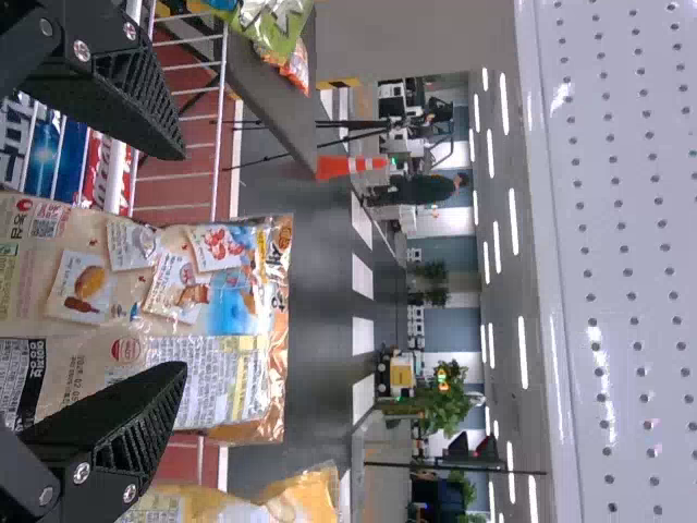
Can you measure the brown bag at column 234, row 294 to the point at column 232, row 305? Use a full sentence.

The estimated distance from the point at column 232, row 305 to the brown bag at column 234, row 294 is 0.7 centimetres.

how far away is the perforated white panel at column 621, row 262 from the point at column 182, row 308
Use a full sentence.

The 3D distance between the point at column 182, row 308 and the perforated white panel at column 621, row 262 comes to 28.7 centimetres.

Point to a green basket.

I can't spot any green basket.

